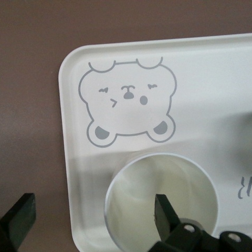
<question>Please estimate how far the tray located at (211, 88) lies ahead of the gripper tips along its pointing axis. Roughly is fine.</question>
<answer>Approx. 6cm</answer>
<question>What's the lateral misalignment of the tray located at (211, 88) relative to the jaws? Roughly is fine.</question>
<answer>Right by 12cm</answer>
